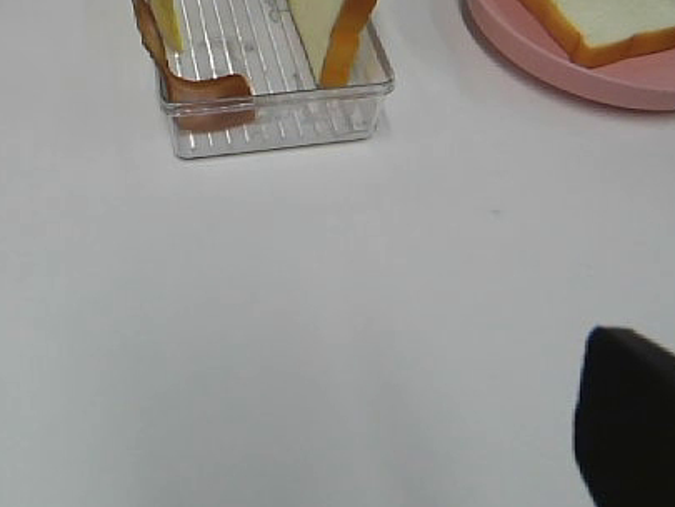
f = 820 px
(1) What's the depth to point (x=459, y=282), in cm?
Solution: Approx. 44.5 cm.
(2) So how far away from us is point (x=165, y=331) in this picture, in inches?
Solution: Approx. 16.0 in.
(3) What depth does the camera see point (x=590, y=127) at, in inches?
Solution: Approx. 20.7 in.
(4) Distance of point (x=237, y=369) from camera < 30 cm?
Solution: No.
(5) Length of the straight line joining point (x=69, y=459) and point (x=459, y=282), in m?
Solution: Approx. 0.212 m.
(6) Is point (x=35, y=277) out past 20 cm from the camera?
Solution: Yes.
